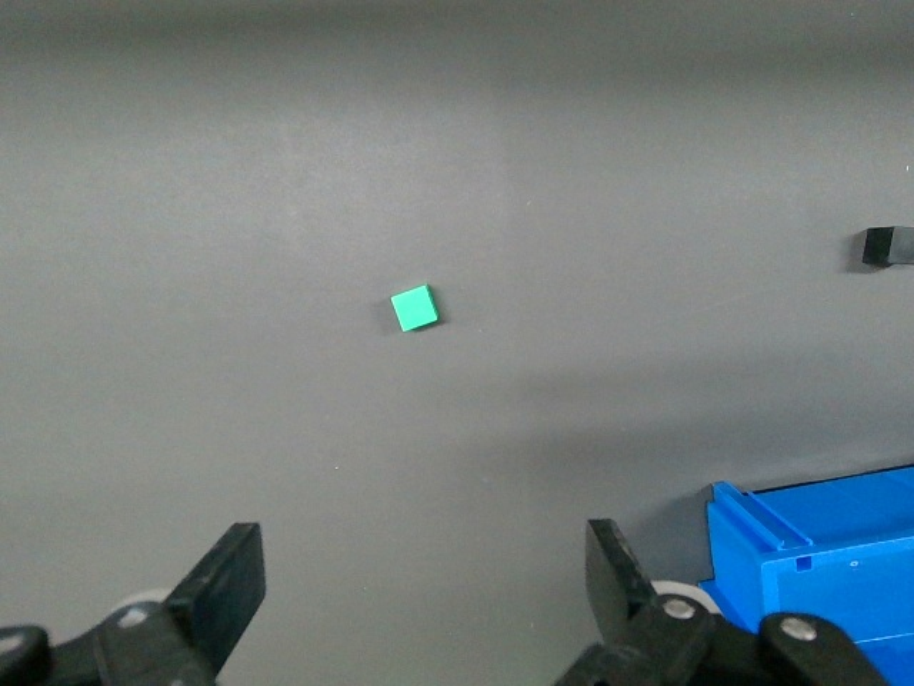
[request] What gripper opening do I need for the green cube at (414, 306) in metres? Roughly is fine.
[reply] 0.04 m
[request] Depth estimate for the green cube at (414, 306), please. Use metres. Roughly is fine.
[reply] The depth is 0.53 m.
